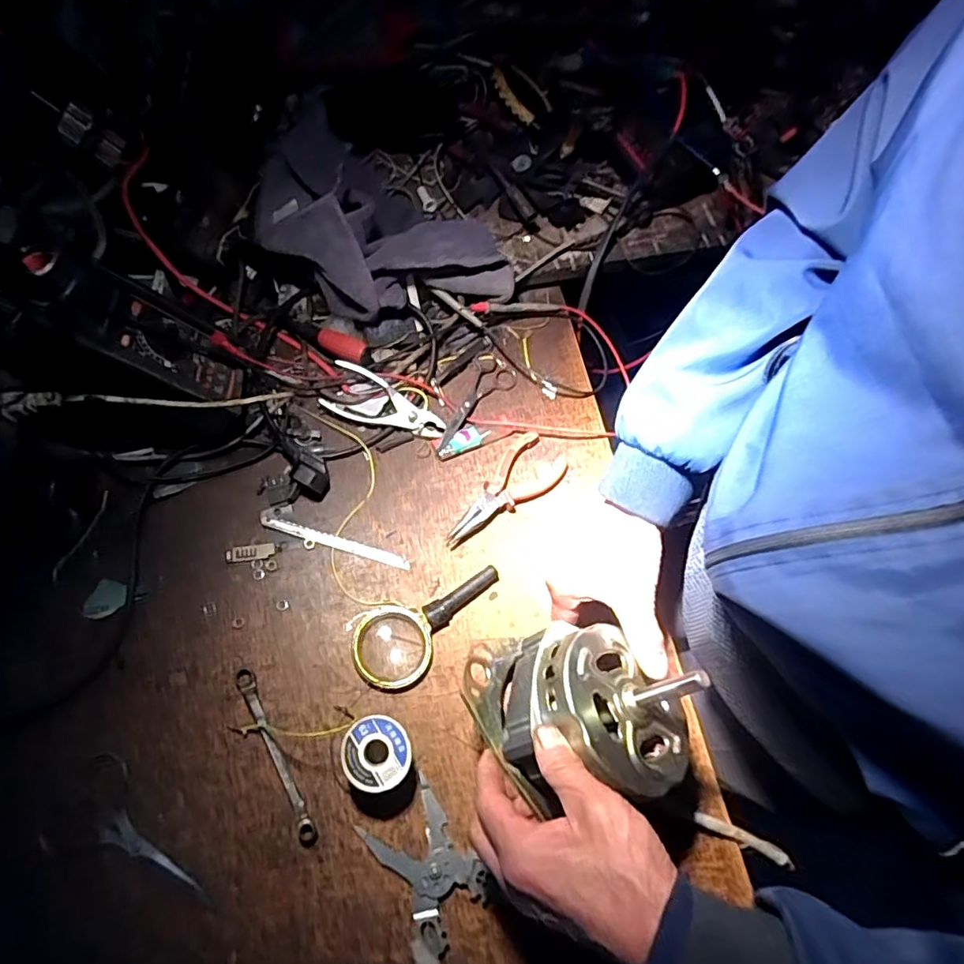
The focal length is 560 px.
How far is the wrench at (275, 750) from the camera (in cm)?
45.6
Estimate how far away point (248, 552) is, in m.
0.522
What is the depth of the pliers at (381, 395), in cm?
57.3
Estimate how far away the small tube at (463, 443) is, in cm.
57.1
